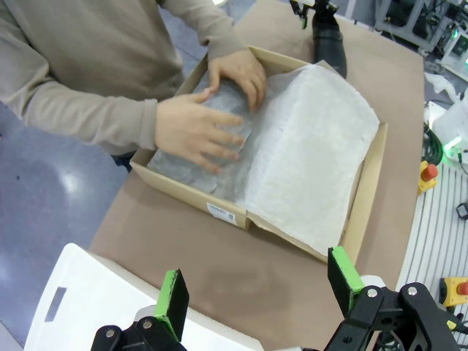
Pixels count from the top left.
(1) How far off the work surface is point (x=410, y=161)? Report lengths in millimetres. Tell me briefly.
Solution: Relative to the work surface, the height of point (x=410, y=161) is 0 mm.
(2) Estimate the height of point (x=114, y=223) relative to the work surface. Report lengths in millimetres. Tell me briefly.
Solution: Point (x=114, y=223) is 0 mm above the work surface.
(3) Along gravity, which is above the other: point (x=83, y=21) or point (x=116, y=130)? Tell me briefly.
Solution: The one that's higher is point (x=83, y=21).
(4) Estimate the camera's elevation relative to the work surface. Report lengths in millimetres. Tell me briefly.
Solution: The camera is 493 mm above the work surface.
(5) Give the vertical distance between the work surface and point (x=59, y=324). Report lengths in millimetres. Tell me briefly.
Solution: Relative to the work surface, the height of point (x=59, y=324) is 89 mm.
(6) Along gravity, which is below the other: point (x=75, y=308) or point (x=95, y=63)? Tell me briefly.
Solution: Of point (x=75, y=308) and point (x=95, y=63), point (x=75, y=308) is lower.
